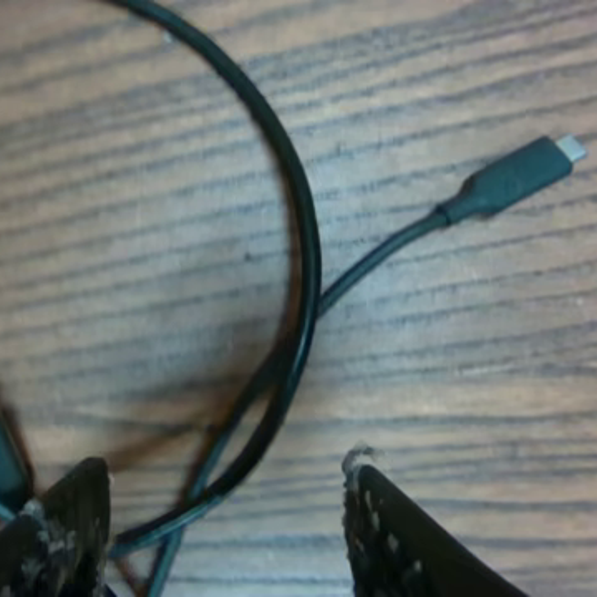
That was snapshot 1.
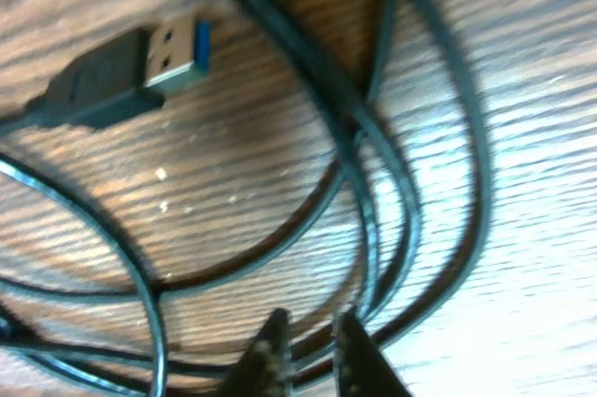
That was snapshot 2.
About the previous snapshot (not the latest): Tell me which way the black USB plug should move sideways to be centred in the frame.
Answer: Left.
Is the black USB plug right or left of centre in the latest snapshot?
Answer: Left.
